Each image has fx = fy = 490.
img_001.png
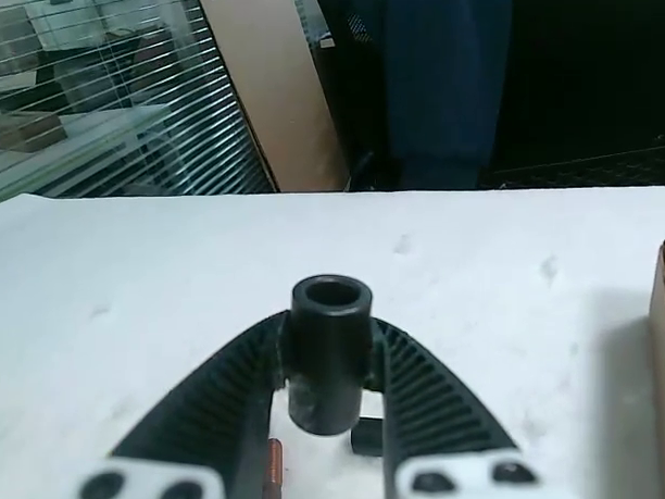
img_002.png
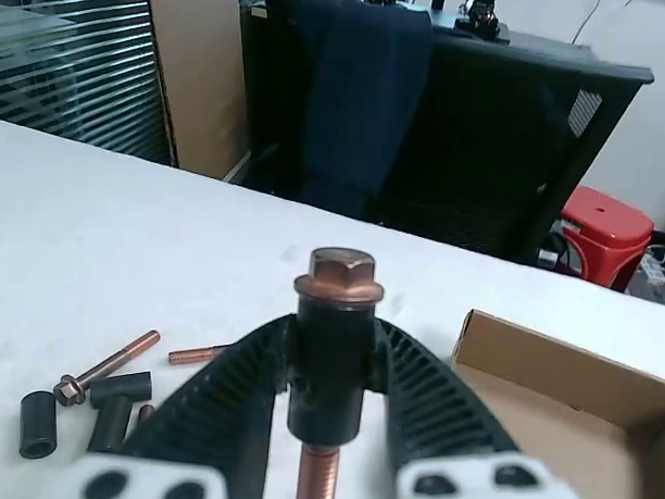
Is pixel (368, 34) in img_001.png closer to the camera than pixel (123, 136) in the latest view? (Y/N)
Y
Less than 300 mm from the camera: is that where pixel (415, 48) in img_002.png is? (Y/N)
N
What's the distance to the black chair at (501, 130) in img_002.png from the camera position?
Approx. 643 mm
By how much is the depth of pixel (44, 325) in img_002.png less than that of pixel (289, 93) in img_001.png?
496 mm
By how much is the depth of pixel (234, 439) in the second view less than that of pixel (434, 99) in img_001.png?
290 mm
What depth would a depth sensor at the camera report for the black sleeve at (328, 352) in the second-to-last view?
Approx. 119 mm
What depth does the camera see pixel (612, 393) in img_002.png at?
Approx. 323 mm
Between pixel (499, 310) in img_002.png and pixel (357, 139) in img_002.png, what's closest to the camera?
Pixel (499, 310) in img_002.png
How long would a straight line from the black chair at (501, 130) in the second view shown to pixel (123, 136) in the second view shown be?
Approx. 678 mm
